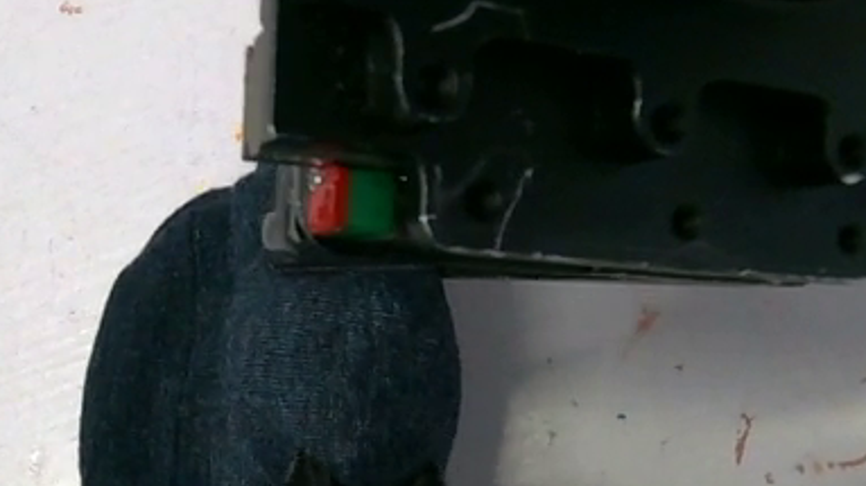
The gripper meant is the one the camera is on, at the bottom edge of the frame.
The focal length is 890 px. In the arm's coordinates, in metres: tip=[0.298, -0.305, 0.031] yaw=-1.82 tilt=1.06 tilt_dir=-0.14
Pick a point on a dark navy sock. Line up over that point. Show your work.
Dark navy sock: pixel (240, 392)
Spot straight below the gripper: (408, 482)
Offset right in the picture ≈ -0.024 m
Offset up in the picture ≈ 0.014 m
Picture right, in the arm's axes = (cos(yaw), sin(yaw)) = (cos(-1.82), sin(-1.82)) = (-0.247, -0.969)
Picture up, in the arm's axes = (-sin(yaw), cos(yaw)) = (0.969, -0.247)
Move = offset right * picture right + offset up * picture up = -0.024 * (-0.247, -0.969) + 0.014 * (0.969, -0.247) = (0.019, 0.020) m
New position = tip + move = (0.298, -0.305) + (0.019, 0.020) = (0.317, -0.285) m
Length of the move = sqrt(0.019^2 + 0.020^2) = 0.028 m
Lined up to begin with (within 0.02 m)? 0.028 >= 0.02, so no
